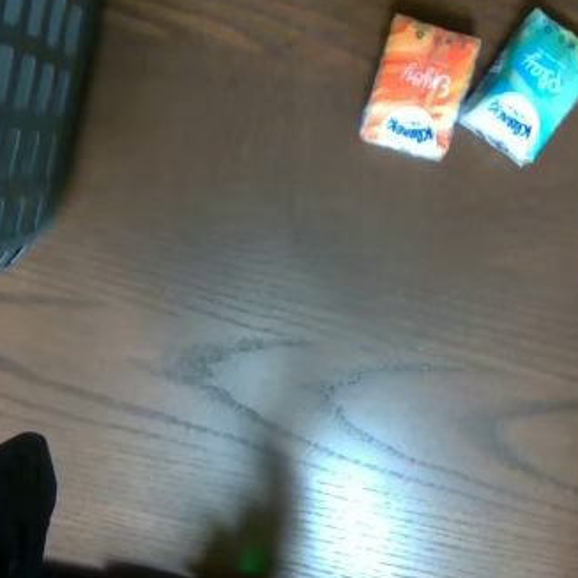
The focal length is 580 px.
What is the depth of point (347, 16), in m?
0.359
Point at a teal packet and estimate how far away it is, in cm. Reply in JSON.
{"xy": [545, 69], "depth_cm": 32.5}
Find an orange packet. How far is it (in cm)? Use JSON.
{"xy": [428, 60], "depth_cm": 33.0}
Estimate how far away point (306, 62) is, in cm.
36.4
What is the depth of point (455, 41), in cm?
32.9
